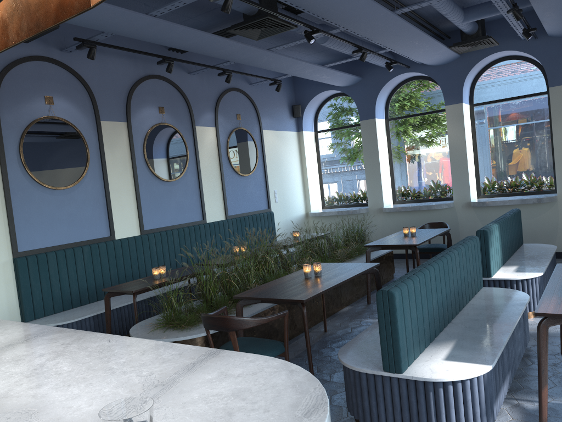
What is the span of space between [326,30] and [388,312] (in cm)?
498

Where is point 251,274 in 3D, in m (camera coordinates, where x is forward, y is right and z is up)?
(5.06, -0.31, -0.66)

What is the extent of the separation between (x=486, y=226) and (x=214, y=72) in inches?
198

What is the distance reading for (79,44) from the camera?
215 inches

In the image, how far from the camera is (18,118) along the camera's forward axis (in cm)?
535

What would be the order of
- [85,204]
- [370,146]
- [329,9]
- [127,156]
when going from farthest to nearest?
[370,146], [127,156], [85,204], [329,9]

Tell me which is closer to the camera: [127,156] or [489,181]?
[127,156]

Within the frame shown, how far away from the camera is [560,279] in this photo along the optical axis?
342 centimetres

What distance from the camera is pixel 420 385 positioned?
9.23 feet

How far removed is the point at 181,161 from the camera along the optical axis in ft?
24.1

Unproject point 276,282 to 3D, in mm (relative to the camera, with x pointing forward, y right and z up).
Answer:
(4387, -37, -646)

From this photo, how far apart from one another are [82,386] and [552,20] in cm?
715

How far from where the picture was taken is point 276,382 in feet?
4.30

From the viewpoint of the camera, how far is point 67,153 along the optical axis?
580cm

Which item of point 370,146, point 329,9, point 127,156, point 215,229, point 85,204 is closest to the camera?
point 329,9

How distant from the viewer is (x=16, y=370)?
5.39 ft

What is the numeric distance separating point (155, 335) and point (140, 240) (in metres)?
2.62

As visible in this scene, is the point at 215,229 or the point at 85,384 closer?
the point at 85,384

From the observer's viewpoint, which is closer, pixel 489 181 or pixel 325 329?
pixel 325 329

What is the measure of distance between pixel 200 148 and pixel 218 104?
89 centimetres

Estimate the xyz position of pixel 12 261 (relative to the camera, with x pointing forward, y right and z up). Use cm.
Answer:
(521, -287, -54)

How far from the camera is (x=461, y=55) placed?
26.9 feet

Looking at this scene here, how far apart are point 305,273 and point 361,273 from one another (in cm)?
51
